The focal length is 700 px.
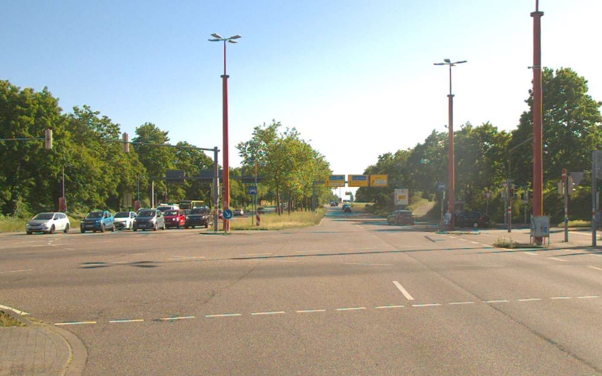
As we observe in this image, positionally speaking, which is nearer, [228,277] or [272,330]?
[272,330]

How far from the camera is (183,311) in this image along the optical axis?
10.9 m

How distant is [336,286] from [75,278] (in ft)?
19.5

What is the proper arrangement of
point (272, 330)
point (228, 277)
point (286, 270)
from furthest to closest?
point (286, 270), point (228, 277), point (272, 330)

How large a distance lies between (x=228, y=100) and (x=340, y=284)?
35.3 meters

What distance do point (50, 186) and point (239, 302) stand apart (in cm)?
6643

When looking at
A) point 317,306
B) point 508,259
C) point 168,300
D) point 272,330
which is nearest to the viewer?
point 272,330

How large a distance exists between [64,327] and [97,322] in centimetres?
50

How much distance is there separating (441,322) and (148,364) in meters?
4.32

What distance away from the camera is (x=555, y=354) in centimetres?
757

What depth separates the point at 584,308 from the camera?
11.2 m

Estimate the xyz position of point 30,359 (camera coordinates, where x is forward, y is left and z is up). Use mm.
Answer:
(7339, 2793, -1694)

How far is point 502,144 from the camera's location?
73164mm

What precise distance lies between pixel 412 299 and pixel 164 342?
5.26 meters

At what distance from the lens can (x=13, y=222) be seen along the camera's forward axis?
220 feet

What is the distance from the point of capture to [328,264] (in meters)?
19.5

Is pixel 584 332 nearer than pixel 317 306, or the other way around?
pixel 584 332

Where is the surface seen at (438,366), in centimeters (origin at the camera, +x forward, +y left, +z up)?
(705, -140, -174)

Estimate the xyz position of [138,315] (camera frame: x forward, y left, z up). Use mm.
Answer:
(10457, 2404, -1806)

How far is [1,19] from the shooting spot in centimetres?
699

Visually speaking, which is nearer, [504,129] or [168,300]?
[168,300]

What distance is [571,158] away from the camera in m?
63.4

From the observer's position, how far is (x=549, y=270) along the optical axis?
57.9 feet
